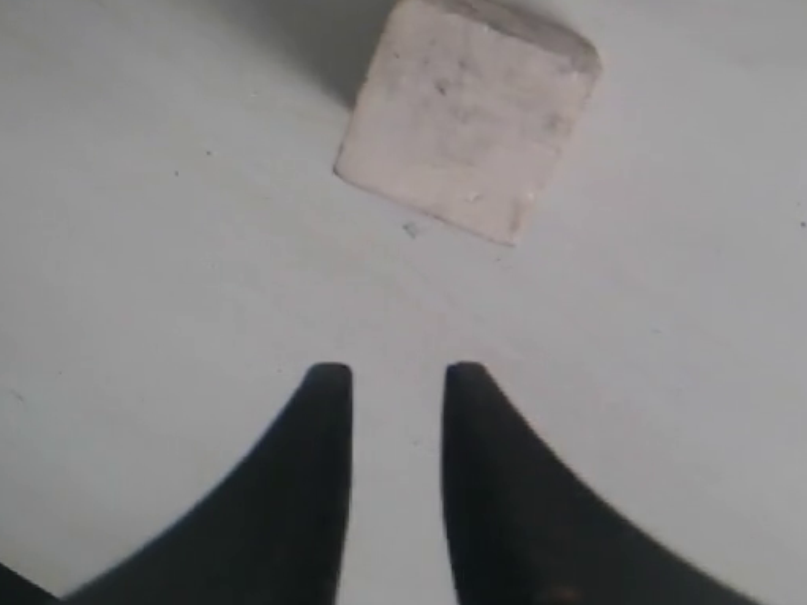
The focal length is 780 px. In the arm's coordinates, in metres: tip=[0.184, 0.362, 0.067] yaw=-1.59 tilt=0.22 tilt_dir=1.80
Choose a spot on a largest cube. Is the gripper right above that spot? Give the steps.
Largest cube: pixel (476, 92)
Where the gripper would land: (456, 210)
Gap right in the image ≈ 0.006 m
Gap up in the image ≈ 0.040 m
Image right, in the arm's axes = (cos(yaw), sin(yaw)) = (cos(-1.59), sin(-1.59)) = (-0.019, -1.000)
Image up, in the arm's axes = (-sin(yaw), cos(yaw)) = (1.000, -0.019)
Move = gap right × image right + gap up × image up = 0.006 × (-0.019, -1.000) + 0.040 × (1.000, -0.019) = (0.040, -0.007) m
Target = tip + move = (0.184, 0.362) + (0.040, -0.007) = (0.224, 0.355) m
Distance to move = √(0.040² + (-0.007)²) = 0.041 m
Lined up (within 0.02 m)? 0.041 ≥ 0.02, so no
